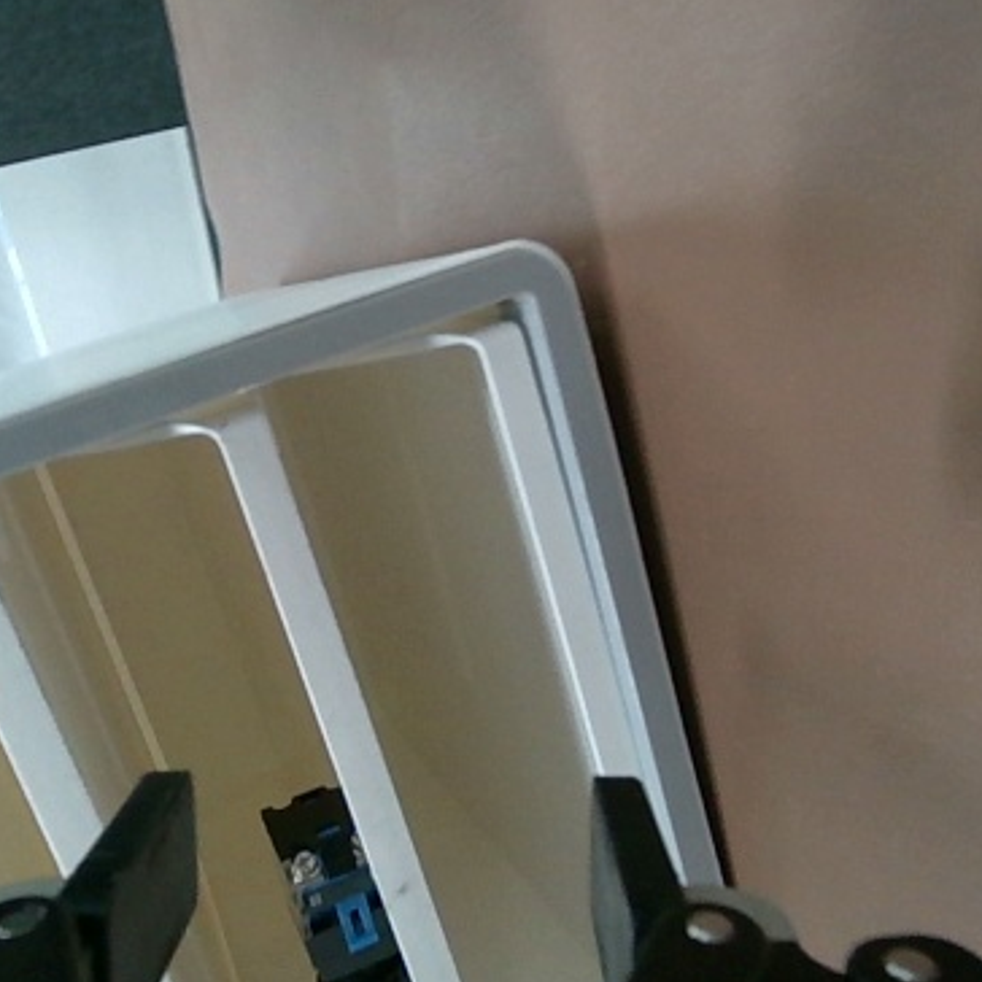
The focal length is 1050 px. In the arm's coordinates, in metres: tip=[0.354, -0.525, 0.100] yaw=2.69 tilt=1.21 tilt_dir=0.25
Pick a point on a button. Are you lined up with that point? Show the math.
Button: pixel (354, 964)
Where the gripper would land if it went straight down: (898, 611)
Gap right in the picture: about -0.040 m
Gap up in the picture: about -0.126 m
Picture right, in the arm's axes = (cos(yaw), sin(yaw)) = (cos(2.69), sin(2.69)) = (-0.900, 0.436)
Picture up, in the arm's axes = (-sin(yaw), cos(yaw)) = (-0.436, -0.900)
Move = gap right * picture right + gap up * picture up = -0.040 * (-0.900, 0.436) + (-0.126) * (-0.436, -0.900) = (0.091, 0.096) m
New position = tip + move = (0.354, -0.525) + (0.091, 0.096) = (0.445, -0.429) m
Distance to move = sqrt(0.091^2 + 0.096^2) = 0.132 m
Lined up (within 0.02 m)? 0.132 >= 0.02, so no
